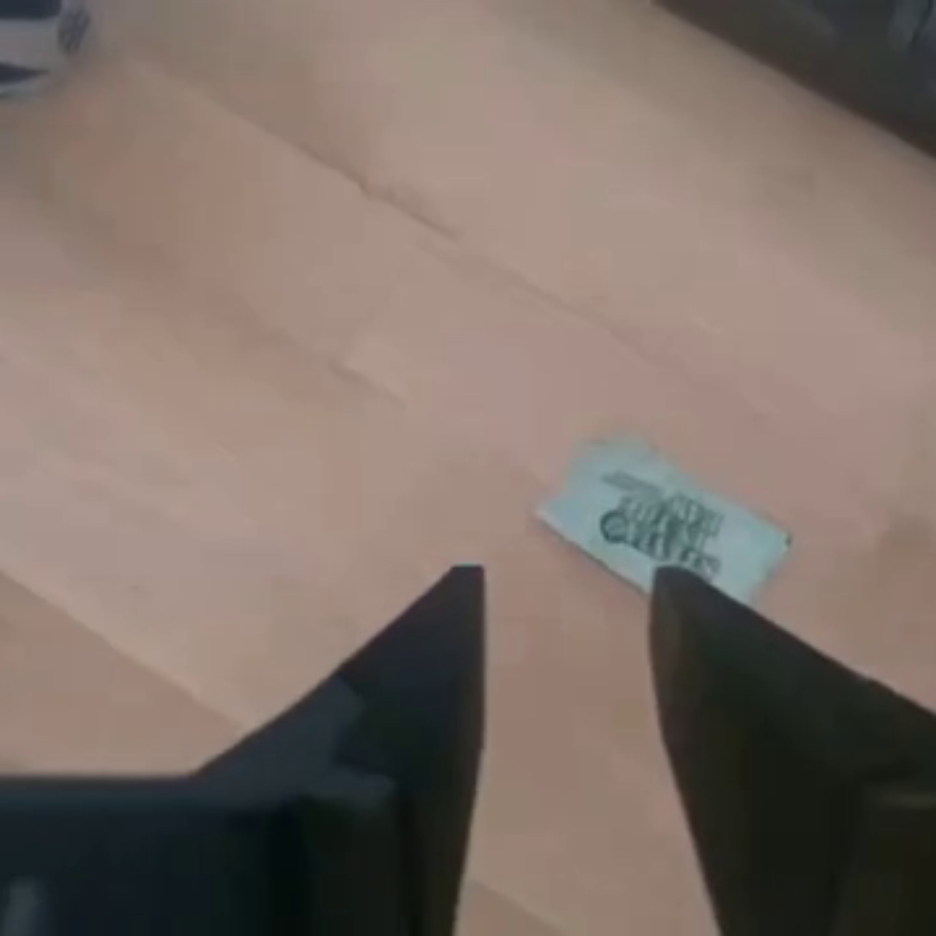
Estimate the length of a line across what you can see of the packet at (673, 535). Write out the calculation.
Actual size ≈ 6.0 cm
Opposite edges: (569, 470), (758, 589)
Size in the image = √((758 - 569)² + (589 - 470)²) = 223 px
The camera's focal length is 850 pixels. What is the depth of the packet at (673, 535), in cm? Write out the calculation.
Depth = focal length × actual size / size in the image = 850 × 6.0 / 223 = 22.9 cm
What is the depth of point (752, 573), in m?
0.227
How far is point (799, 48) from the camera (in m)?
0.248
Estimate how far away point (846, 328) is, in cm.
24.2
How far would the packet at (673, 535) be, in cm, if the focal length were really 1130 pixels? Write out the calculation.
Depth = focal length × actual size / size in the image = 1130 × 6.0 / 223 = 30.4 cm
